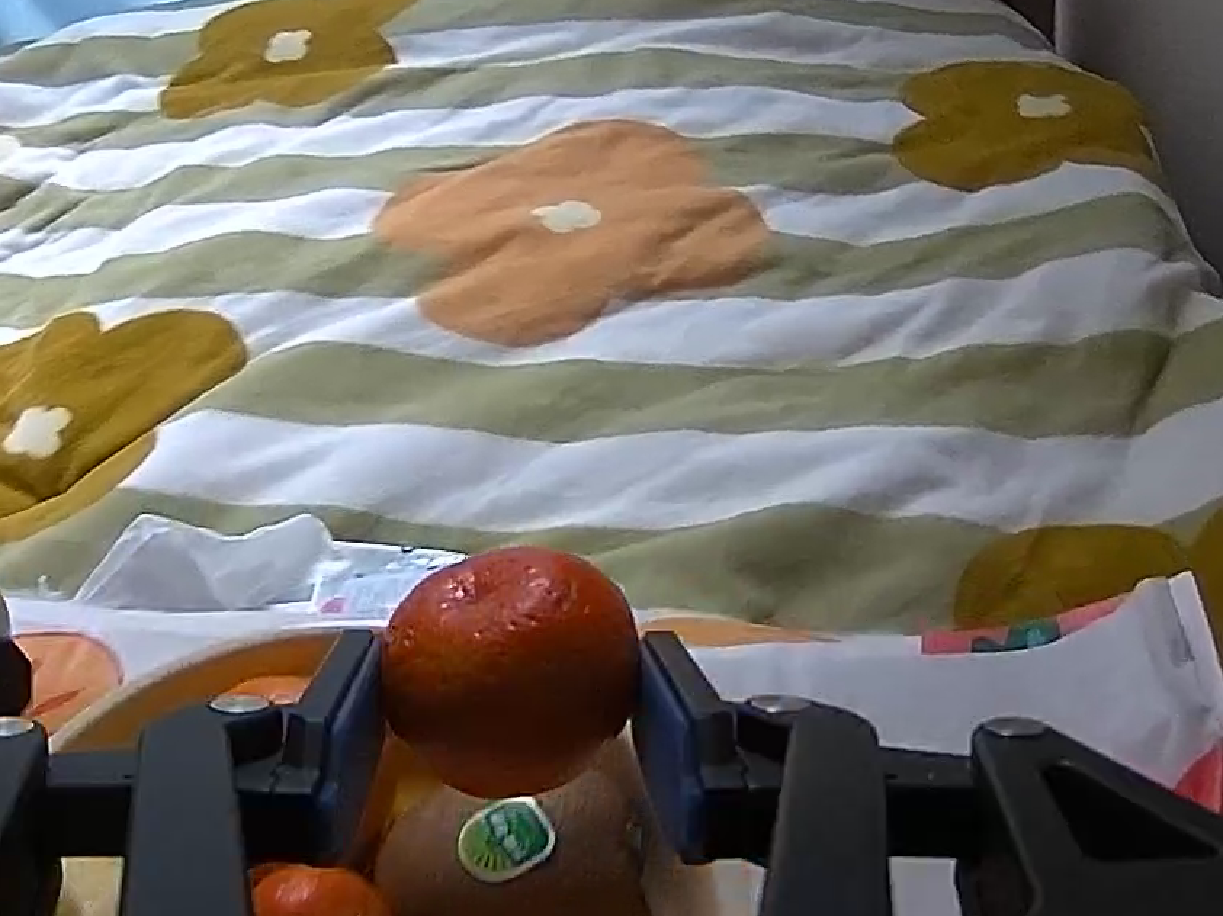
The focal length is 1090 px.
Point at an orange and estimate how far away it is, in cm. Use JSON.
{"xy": [513, 658], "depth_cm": 12.7}
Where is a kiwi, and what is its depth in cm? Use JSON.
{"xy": [577, 893], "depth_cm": 22.0}
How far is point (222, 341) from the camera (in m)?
0.74
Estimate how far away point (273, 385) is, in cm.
70.1
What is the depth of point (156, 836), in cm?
7.4
